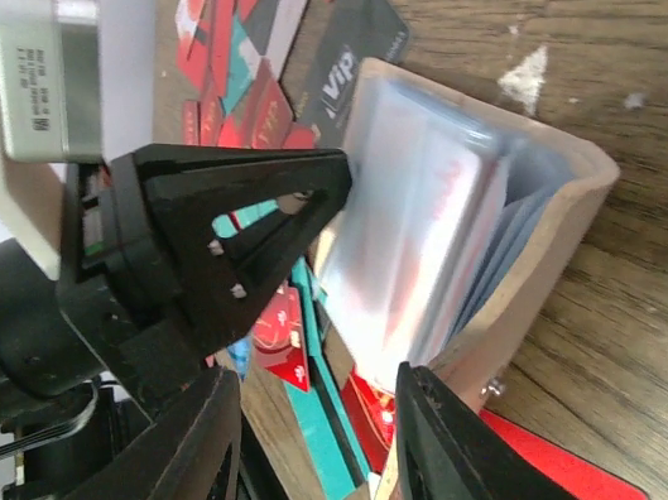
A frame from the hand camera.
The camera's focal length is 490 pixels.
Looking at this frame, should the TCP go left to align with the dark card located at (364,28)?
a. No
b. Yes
a
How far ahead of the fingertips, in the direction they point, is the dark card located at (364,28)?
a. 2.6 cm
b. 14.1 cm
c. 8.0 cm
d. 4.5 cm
b
